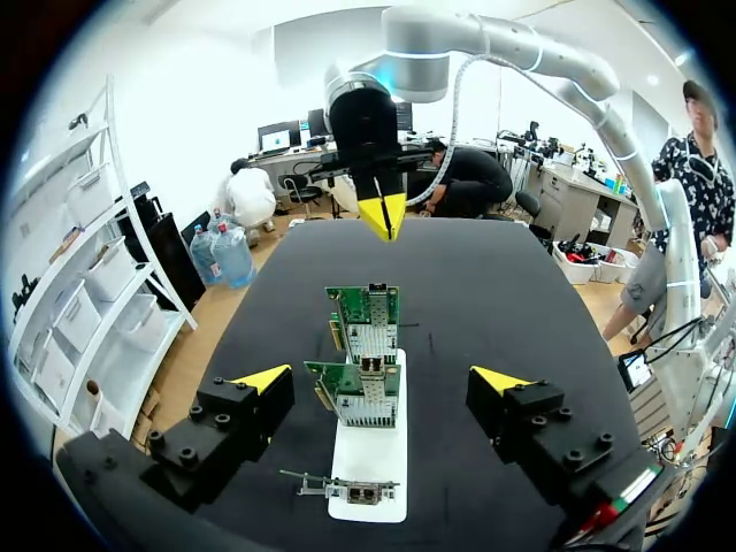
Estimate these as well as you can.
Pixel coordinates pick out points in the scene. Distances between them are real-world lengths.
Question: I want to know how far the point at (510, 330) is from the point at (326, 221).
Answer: Around 21.3 in, point to point.

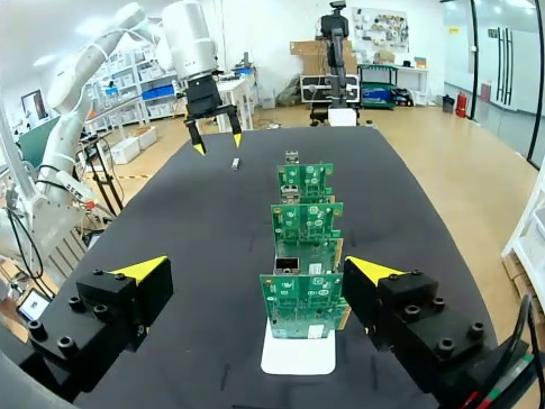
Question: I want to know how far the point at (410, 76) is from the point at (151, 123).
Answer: Around 210.6 in, point to point.

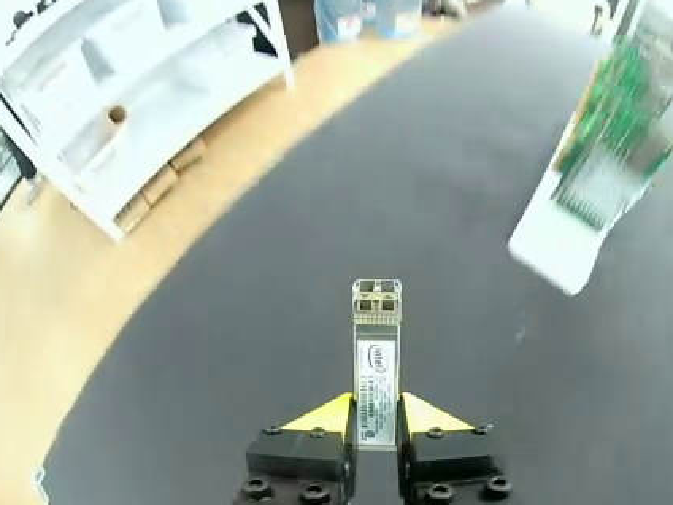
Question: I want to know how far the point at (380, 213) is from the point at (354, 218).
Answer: Around 0.9 in, point to point.

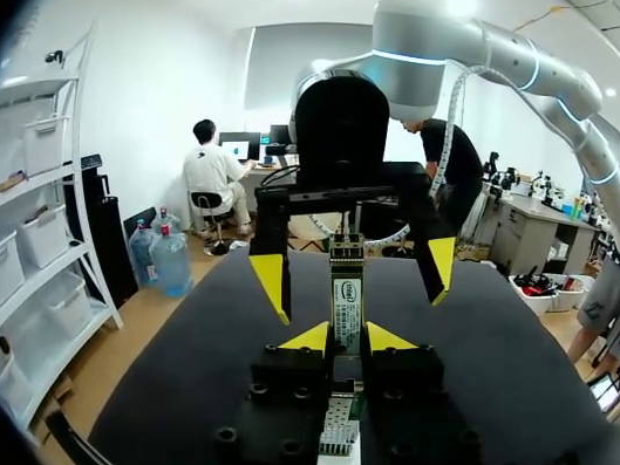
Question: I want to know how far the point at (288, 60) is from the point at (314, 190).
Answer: Around 123.2 in, point to point.

